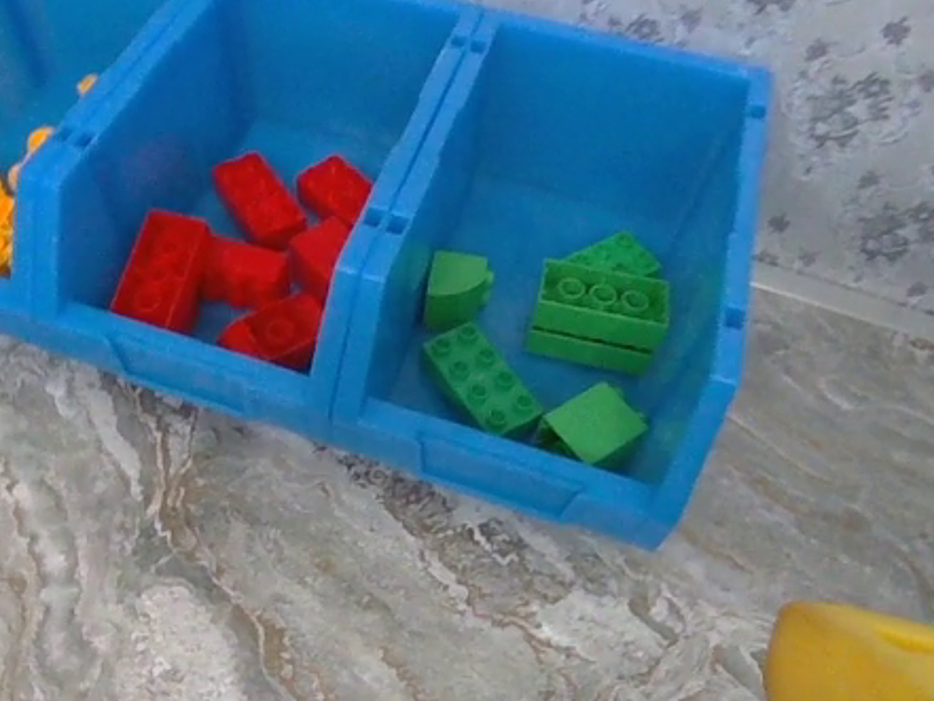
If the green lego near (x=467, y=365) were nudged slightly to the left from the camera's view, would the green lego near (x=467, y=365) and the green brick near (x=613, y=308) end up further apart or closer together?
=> further apart
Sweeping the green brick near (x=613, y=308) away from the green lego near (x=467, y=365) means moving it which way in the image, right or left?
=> right
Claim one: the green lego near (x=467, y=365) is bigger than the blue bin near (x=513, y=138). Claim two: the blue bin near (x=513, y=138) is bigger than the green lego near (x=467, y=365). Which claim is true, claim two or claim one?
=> claim two
